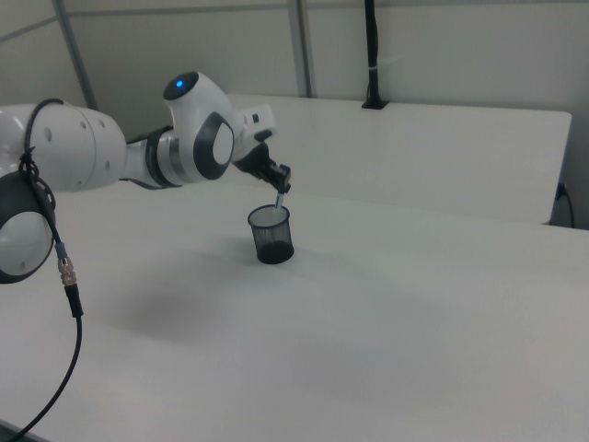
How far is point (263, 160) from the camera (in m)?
1.068
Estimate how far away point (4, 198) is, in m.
0.558
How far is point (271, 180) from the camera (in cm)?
112.7
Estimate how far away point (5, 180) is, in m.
0.578
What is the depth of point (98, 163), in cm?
69.4
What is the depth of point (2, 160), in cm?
60.9
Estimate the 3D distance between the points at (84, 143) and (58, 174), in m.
0.049
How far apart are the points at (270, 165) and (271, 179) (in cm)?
4.5
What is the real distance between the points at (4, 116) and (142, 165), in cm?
32.2
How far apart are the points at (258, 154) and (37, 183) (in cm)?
50.1
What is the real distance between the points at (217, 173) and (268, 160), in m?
0.176
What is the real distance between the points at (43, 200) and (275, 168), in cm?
54.7
